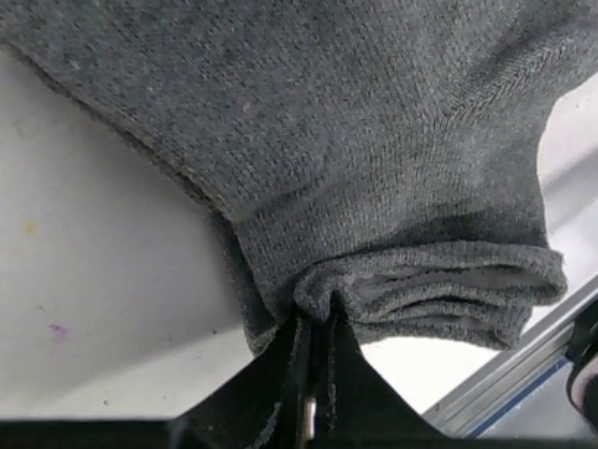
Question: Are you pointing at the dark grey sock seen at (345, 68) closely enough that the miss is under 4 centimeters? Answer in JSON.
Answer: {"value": false}

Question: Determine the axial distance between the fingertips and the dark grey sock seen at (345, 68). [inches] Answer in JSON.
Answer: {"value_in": 0.3}

